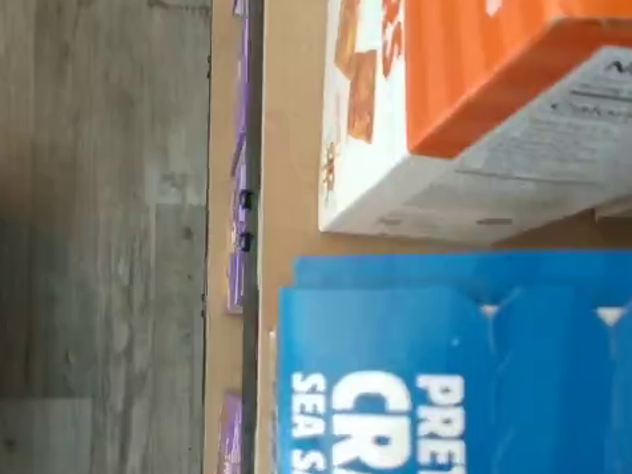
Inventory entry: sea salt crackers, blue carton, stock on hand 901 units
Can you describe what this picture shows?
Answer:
A close view of a blue package with white lettering and an orange and white box on a brown surface, with purple items along a narrow gap and a grey wood-look floor to the left.
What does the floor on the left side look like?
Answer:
Greyish wood planks
For this image, is the point at [5, 12] less than 160 cm away from the camera?
Answer:
Yes.
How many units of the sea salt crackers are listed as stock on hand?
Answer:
901 units
Tell me if the orange box at pixel [491, 53] is nearer to the camera than 20 cm.
Answer:
Yes.
How far into the scene is the point at [555, 164], counting from the camera? I need it in cm. Round it. Leave out the unit.
Answer:
20
If I'm looking through this camera, how far away is the point at [63, 472]? I need it in cm. Round it. Leave out the unit.
Answer:
97
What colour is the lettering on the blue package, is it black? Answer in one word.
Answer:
White
